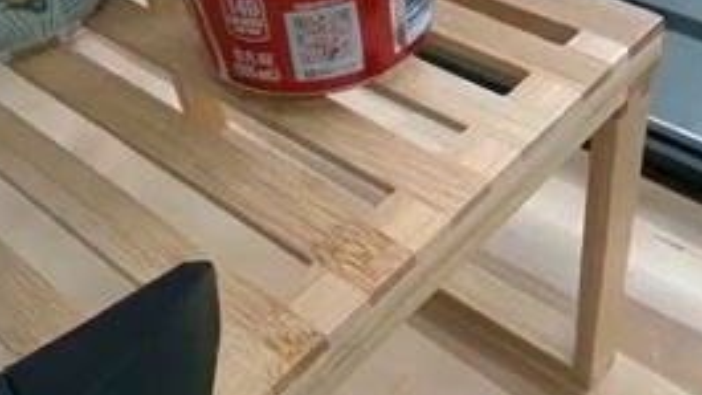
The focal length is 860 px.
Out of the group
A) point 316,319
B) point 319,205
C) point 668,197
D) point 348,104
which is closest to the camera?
point 316,319

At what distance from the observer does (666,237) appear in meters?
0.39

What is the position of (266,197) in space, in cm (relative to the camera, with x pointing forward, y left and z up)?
(20.2, 1.9, 0.0)

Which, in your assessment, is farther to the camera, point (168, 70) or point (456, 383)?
point (456, 383)

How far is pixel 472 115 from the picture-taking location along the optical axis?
21.4cm

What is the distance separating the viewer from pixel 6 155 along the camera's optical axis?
0.22 meters

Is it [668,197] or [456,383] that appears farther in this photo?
[668,197]

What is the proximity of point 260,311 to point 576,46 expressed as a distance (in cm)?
11.6

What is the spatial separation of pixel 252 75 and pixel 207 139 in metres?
0.02

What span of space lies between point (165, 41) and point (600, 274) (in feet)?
0.55

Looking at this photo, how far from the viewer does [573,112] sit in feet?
0.71

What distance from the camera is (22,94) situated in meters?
0.24

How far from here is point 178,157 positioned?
215 mm

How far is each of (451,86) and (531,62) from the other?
24 mm

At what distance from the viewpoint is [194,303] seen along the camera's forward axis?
0.10 metres

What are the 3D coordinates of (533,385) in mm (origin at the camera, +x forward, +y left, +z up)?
(351, -75, -77)

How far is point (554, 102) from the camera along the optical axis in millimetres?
216

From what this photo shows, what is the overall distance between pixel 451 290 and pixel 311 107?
183 mm

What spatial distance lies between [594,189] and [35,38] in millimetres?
178

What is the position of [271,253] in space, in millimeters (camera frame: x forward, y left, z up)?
(191, 17, -12)

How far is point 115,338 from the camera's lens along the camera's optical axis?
8.4 cm

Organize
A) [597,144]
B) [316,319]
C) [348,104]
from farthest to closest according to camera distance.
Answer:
[597,144] > [348,104] > [316,319]

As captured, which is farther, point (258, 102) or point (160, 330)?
point (258, 102)
